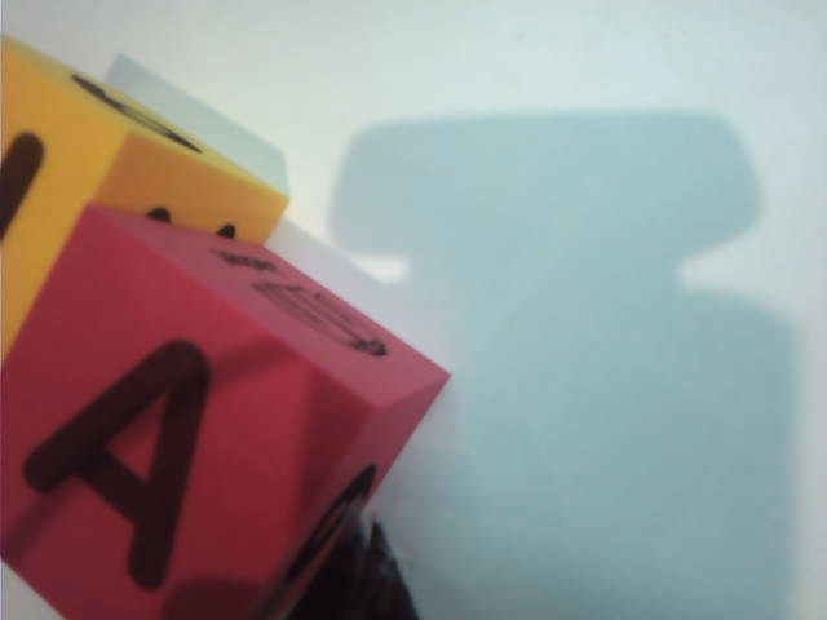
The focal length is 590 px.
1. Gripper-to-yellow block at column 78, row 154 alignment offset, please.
1.5 in left, then 2.2 in up
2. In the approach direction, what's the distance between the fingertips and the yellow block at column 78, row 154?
0.7 in
